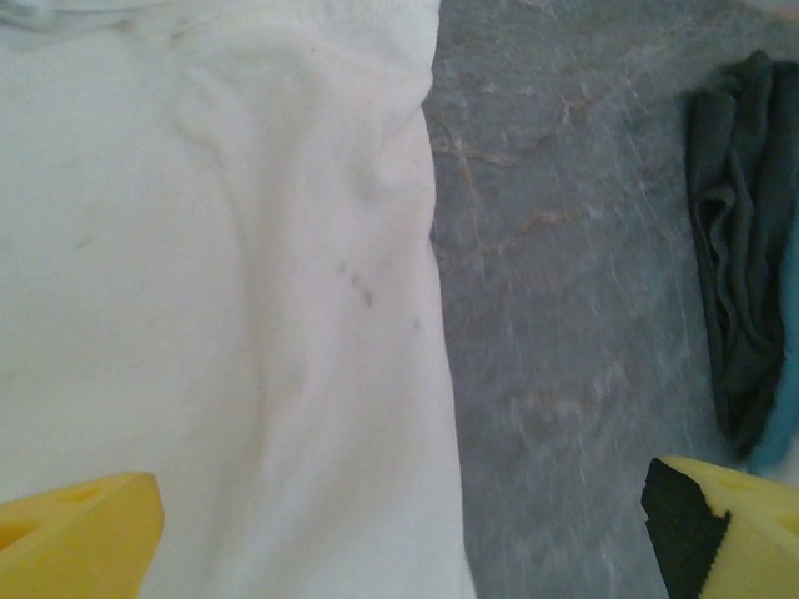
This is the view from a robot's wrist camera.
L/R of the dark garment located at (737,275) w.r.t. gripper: right
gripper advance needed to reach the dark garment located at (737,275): 185 millimetres
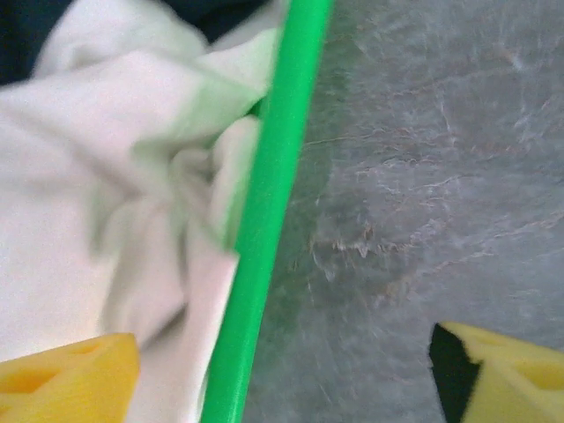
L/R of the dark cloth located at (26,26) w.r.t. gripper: left
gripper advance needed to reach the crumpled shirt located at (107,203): 67 millimetres
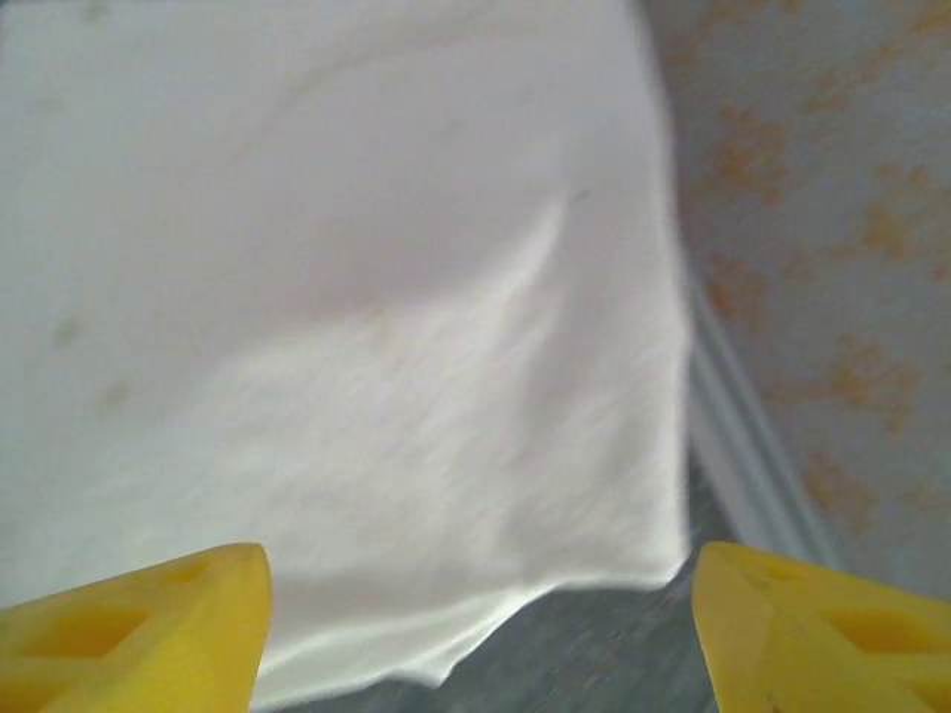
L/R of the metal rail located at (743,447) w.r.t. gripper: right
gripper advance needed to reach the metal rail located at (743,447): 218 millimetres
